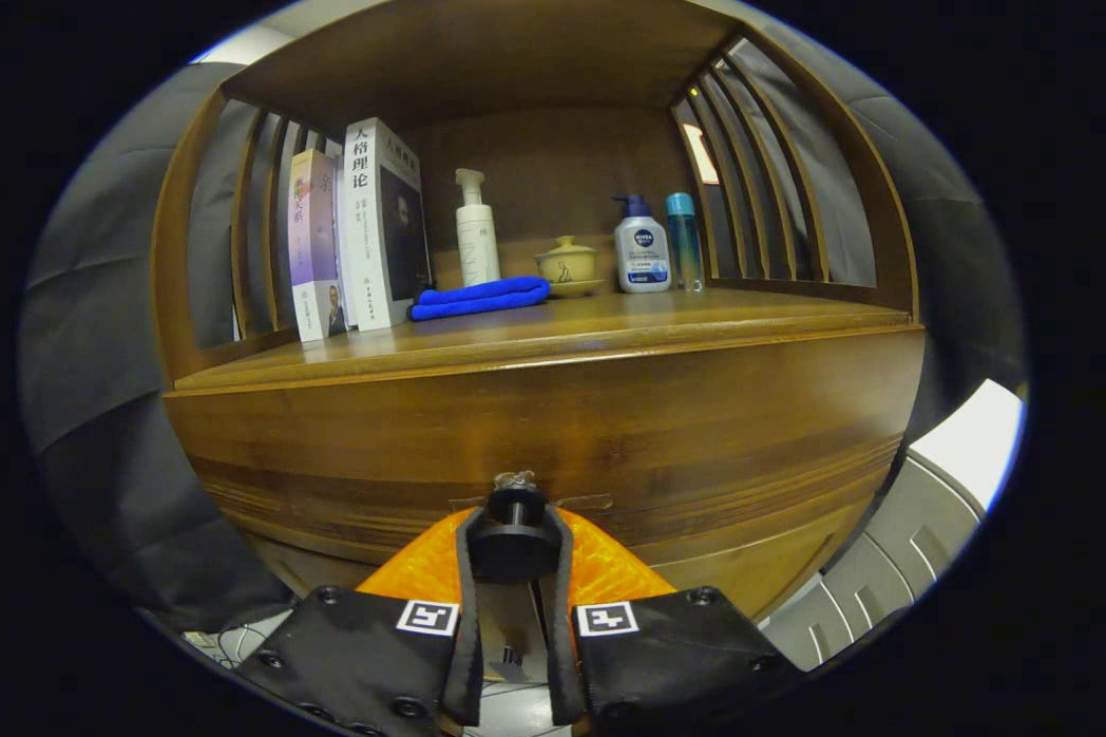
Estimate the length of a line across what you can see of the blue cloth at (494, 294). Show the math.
Physical size: about 13.8 cm
Edges: (409, 308), (550, 286)
Size in the image = sqrt((550 - 409)^2 + (308 - 286)^2) = 143 px
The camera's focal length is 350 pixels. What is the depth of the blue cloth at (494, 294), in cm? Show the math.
Distance = focal length * physical size / size in the image = 350 * 13.8 / 143 = 33.8 cm
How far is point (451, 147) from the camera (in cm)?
40.3
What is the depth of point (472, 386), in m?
0.139
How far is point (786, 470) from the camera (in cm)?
13.6
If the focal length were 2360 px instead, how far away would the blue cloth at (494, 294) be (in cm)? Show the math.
Distance = focal length * physical size / size in the image = 2360 * 13.8 / 143 = 227.7 cm
